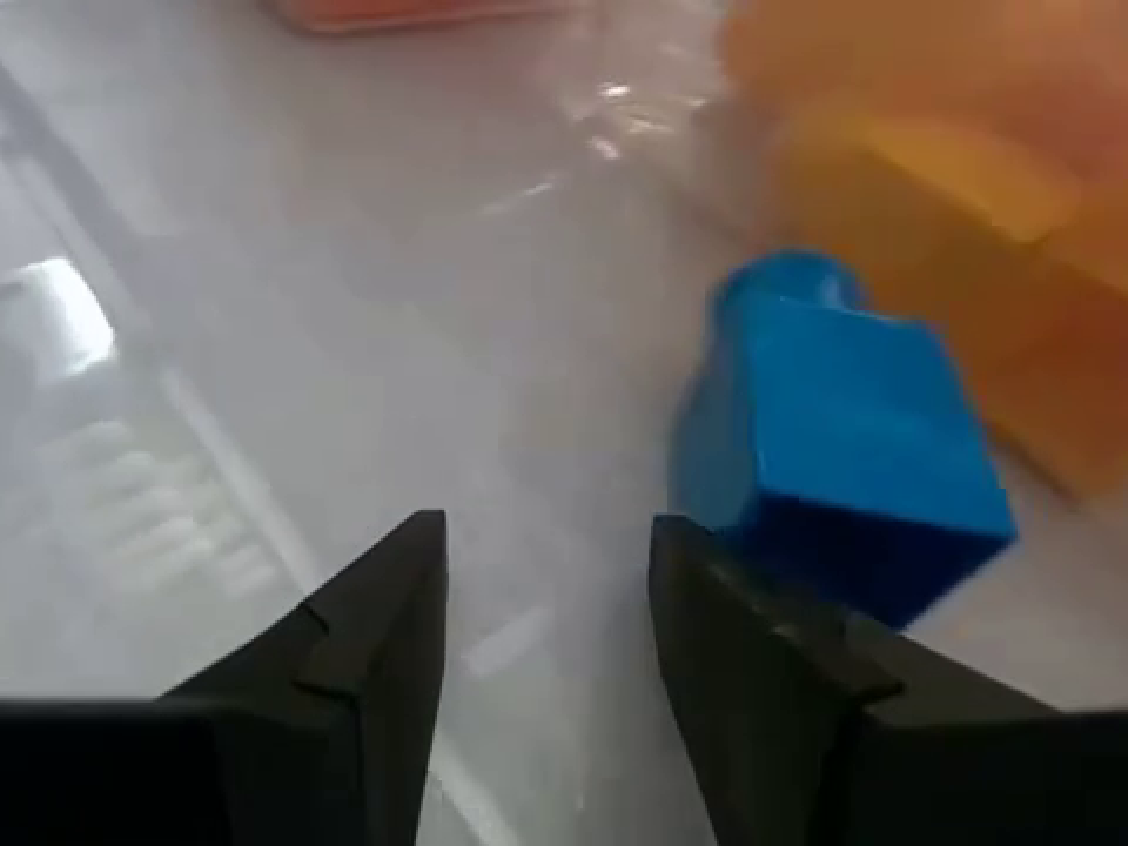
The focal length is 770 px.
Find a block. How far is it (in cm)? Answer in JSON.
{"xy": [842, 459], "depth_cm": 9.0}
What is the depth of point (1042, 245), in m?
0.120
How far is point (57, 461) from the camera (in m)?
0.118
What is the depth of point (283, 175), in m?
0.175
